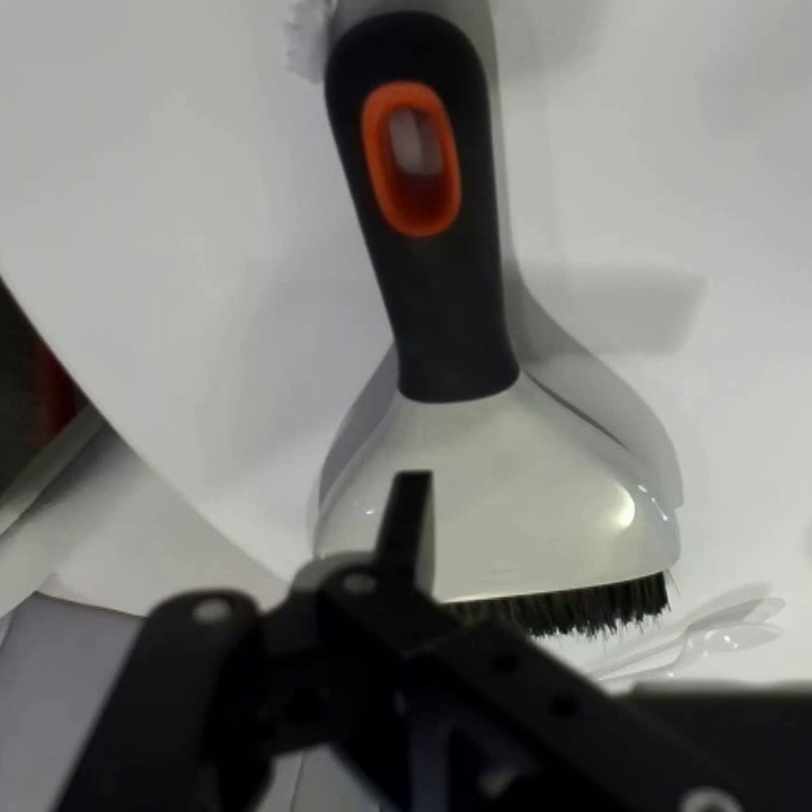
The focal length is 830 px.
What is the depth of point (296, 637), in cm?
11.1
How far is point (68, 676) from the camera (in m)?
0.880
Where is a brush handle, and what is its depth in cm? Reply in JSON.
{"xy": [405, 65], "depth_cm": 17.9}
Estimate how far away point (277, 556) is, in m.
0.350
